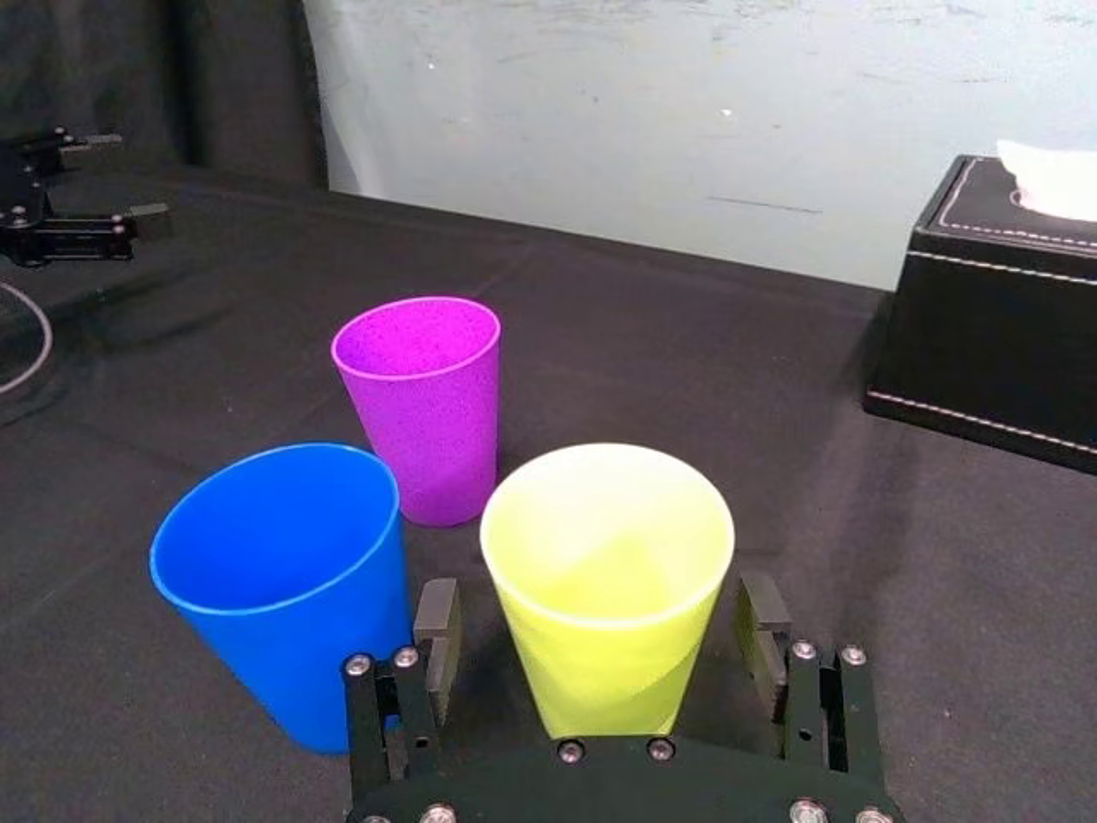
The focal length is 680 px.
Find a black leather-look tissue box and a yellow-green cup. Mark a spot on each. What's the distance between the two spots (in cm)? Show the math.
Black leather-look tissue box: pixel (988, 359), depth ≈ 29.4 cm
Yellow-green cup: pixel (607, 539), depth ≈ 20.9 cm
Difference in the image plane ≈ 18.5 cm
Depth difference = 29.4 - 20.9 = 8.5 cm
Distance = √(difference in the image plane² + depth difference²) = √(18.5² + 8.5²) = 20.4 cm
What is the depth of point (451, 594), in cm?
17.2
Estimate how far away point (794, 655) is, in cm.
15.3
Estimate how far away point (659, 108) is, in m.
0.728
